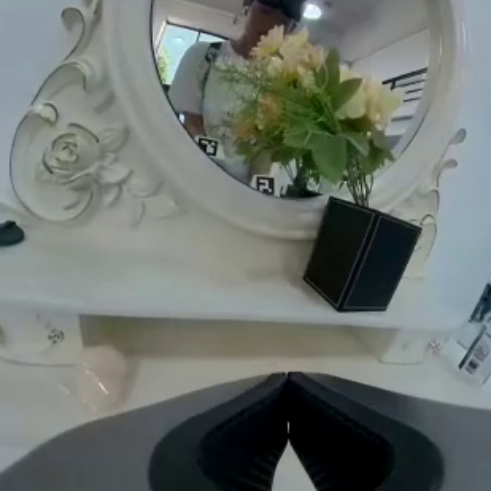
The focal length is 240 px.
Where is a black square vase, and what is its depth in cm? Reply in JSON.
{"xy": [363, 248], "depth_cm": 24.1}
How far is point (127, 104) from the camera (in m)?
0.197
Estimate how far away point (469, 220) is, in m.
0.500
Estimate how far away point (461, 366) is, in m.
0.352
